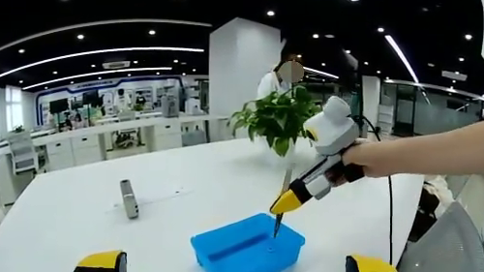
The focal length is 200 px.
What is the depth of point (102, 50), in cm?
338.5
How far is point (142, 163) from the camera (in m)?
0.892
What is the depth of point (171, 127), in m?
2.631
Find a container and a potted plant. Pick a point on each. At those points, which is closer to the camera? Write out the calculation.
Container: pixel (239, 254), depth ≈ 35.5 cm
Potted plant: pixel (276, 118), depth ≈ 71.7 cm
Depths: 35.5 < 71.7
Closer to the camera: container
